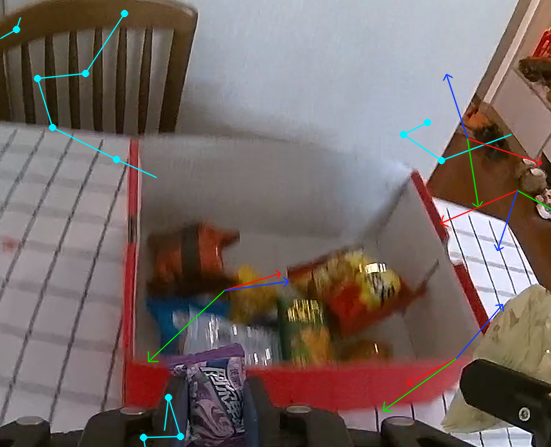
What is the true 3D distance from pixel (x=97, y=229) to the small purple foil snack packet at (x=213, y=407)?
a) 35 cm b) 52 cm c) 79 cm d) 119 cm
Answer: a)
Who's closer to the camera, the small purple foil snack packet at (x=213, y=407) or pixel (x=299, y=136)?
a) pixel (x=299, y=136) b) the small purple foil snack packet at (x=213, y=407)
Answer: b)
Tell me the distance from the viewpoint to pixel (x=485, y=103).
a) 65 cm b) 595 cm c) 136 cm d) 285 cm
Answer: d)
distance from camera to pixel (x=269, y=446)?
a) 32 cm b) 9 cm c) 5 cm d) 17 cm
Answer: b)
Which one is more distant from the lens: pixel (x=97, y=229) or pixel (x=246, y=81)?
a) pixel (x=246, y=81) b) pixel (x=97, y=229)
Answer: a)
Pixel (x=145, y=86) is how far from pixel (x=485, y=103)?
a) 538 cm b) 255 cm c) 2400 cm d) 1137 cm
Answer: b)
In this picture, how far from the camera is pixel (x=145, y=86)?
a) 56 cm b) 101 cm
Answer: b)
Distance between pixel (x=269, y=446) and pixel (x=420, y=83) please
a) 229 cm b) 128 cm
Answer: b)
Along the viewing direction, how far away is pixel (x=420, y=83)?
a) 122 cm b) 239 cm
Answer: a)
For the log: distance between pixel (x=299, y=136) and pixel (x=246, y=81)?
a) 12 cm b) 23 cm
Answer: b)
